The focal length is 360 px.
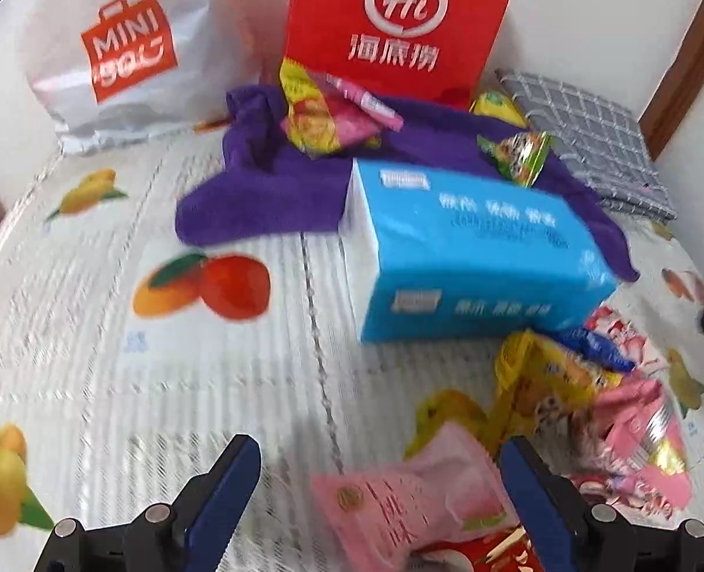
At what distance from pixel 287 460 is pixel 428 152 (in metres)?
0.309

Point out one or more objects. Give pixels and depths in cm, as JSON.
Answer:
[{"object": "pink snack packet", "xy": [415, 506], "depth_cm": 10.8}, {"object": "blue tissue pack", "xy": [474, 256], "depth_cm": 15.6}]

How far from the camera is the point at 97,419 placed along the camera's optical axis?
0.132 metres

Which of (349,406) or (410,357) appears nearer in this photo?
(349,406)

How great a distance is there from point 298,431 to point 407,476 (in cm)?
5.3

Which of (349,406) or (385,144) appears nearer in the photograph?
(349,406)

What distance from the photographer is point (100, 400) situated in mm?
138

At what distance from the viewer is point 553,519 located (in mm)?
60

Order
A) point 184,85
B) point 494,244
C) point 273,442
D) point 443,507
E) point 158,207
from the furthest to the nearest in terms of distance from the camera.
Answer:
point 184,85
point 158,207
point 494,244
point 273,442
point 443,507

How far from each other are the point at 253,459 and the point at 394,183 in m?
0.144

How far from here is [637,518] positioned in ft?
0.370

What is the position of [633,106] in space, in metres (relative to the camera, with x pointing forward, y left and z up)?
(0.478, -0.534, 0.391)

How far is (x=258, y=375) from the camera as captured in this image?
0.162 metres

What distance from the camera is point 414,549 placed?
0.097 meters

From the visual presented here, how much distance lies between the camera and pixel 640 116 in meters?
0.494

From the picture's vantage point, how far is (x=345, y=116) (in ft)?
0.864

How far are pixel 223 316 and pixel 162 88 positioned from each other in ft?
0.839

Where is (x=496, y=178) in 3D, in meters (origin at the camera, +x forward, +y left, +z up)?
(0.331, -0.142, 0.114)
